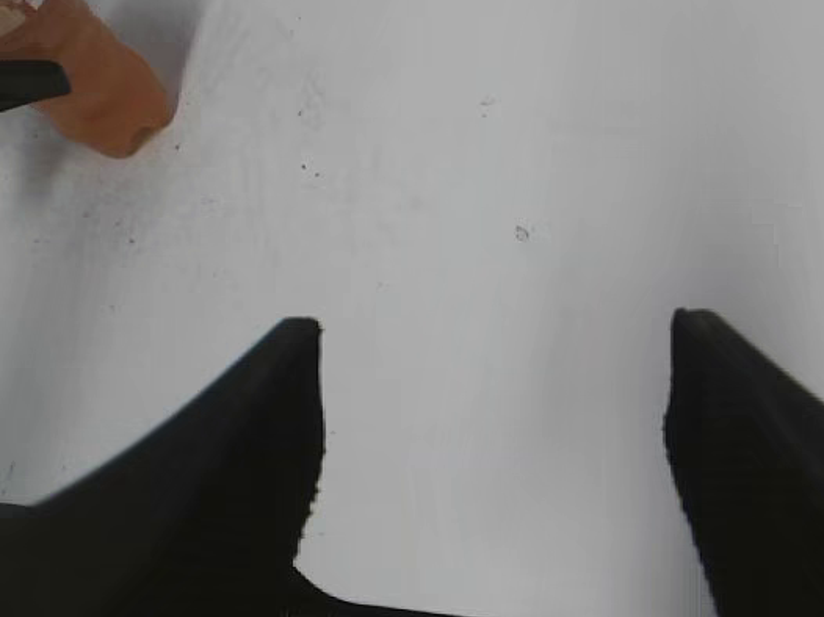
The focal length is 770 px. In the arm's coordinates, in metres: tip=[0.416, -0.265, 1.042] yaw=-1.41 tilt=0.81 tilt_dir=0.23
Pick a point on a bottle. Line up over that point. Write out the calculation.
Bottle: pixel (113, 108)
Going straight down, the gripper lands at: (533, 474)
Offset right in the picture ≈ -0.224 m
Offset up in the picture ≈ 0.195 m
Picture right, in the arm's axes = (cos(yaw), sin(yaw)) = (cos(-1.41), sin(-1.41)) = (0.160, -0.987)
Picture up, in the arm's axes = (-sin(yaw), cos(yaw)) = (0.987, 0.160)
Move = offset right × picture right + offset up × picture up = -0.224 × (0.160, -0.987) + 0.195 × (0.987, 0.160) = (0.157, 0.252) m
New position = tip + move = (0.416, -0.265) + (0.157, 0.252) = (0.573, -0.013) m
Length of the move = √(0.157² + 0.252²) = 0.297 m
Lined up before the move (within 0.02 m)? 0.297 ≥ 0.02, so no
